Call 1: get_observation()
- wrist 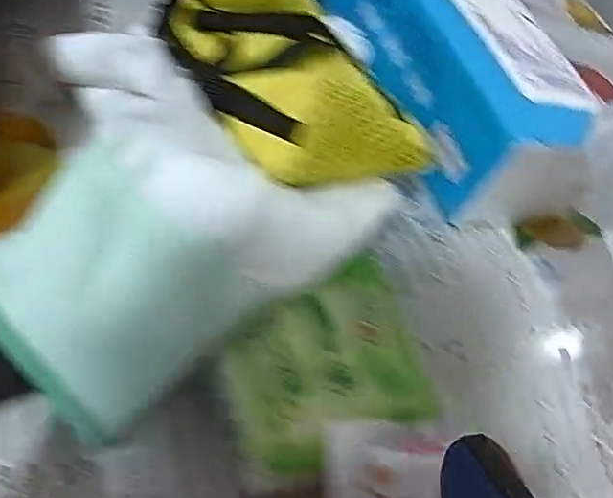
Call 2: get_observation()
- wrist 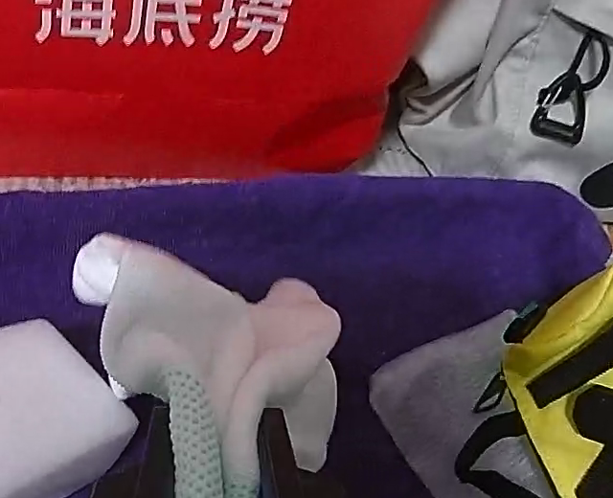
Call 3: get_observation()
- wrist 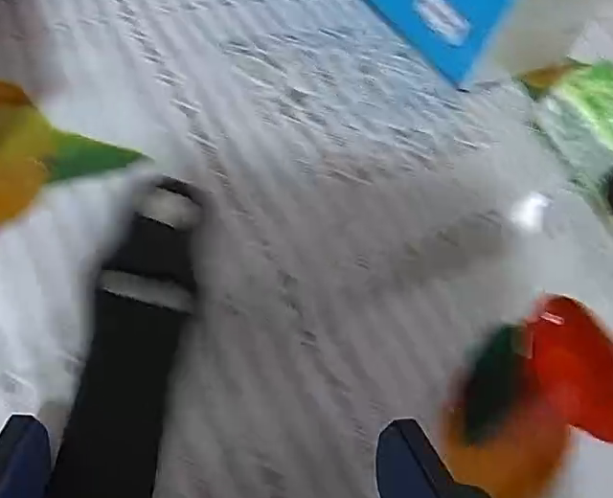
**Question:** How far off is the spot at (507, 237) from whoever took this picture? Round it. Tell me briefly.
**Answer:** 18 centimeters or so.

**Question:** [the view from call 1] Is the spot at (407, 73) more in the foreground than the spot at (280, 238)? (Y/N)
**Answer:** N

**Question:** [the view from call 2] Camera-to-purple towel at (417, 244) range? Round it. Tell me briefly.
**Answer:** 28 centimeters.

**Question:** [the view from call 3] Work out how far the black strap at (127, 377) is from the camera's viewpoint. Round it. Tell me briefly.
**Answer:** Somewhere near 12 centimeters.

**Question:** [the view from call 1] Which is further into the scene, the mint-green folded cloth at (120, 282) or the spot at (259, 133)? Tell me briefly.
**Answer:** the spot at (259, 133)

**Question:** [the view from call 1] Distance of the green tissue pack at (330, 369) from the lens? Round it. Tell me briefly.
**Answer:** About 15 centimeters.

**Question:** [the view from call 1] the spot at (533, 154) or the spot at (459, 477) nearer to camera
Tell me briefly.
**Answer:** It's the spot at (459, 477).

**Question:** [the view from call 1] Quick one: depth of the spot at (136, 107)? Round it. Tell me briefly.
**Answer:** Looks like 16 centimeters.

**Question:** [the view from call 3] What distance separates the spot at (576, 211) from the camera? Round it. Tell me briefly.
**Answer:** Looks like 20 centimeters.

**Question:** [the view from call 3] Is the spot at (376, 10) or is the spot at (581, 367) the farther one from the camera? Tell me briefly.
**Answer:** That's the spot at (376, 10).

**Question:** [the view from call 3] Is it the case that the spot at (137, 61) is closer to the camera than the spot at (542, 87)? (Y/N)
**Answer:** Y

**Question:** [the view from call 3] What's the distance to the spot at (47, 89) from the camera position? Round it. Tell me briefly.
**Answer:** Roughly 16 centimeters from the viewpoint.

